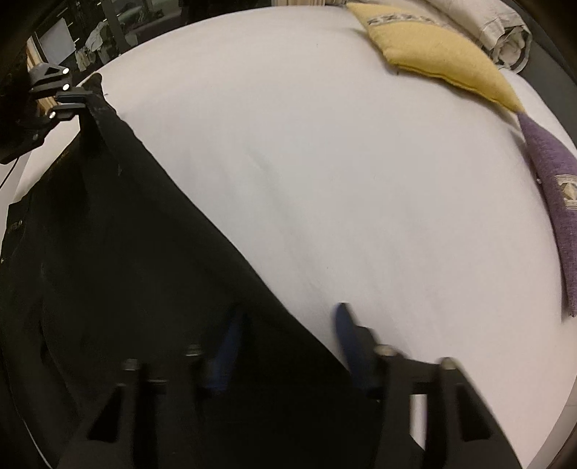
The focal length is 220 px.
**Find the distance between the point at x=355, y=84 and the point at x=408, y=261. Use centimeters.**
28.7 cm.

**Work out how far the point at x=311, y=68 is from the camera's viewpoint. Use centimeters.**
30.7 cm.

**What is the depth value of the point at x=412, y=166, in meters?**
0.214 m.

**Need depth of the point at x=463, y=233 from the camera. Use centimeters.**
18.1 cm.

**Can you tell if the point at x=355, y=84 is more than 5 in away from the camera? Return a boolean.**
True

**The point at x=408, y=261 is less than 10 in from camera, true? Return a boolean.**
True

